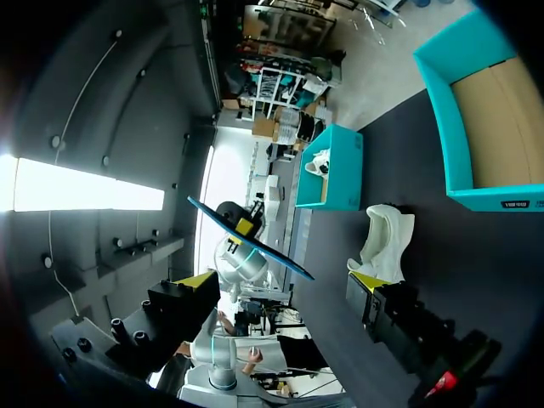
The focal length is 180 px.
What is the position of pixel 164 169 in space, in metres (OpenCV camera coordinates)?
(-2.910, -0.971, 3.579)

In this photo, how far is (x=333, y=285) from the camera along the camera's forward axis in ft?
2.228

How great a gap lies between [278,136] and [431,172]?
8.918 feet

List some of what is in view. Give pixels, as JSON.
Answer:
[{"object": "shoe", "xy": [387, 234]}]

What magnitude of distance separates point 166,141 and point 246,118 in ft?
7.799

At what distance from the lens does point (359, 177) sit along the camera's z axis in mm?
595

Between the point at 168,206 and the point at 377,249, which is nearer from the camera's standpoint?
the point at 377,249

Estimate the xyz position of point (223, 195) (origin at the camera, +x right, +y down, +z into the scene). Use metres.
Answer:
(-1.646, -0.389, 4.646)

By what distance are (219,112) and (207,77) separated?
152.9 cm

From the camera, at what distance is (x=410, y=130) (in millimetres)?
364

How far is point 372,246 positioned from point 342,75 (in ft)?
10.594

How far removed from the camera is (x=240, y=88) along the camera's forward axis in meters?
2.970

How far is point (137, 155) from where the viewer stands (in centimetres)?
235.9

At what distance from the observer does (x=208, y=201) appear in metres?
4.606

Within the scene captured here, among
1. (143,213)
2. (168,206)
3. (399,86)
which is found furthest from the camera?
(168,206)

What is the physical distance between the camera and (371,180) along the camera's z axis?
542 mm

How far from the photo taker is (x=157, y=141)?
2.958 metres

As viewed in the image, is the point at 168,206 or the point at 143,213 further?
the point at 168,206
